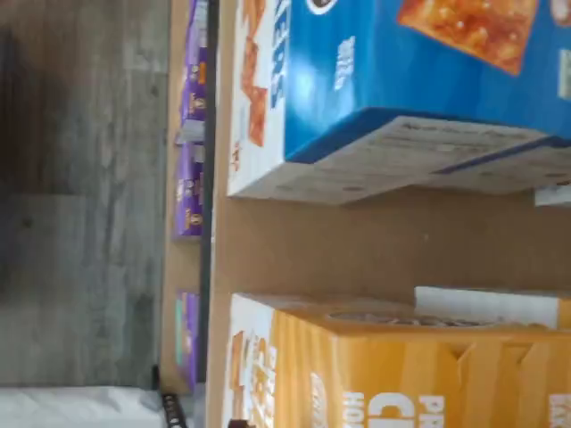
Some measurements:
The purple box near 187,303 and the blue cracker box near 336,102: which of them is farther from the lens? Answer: the purple box
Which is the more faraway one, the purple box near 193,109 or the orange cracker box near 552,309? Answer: the purple box
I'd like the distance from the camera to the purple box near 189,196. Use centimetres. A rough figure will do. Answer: roughly 78 centimetres
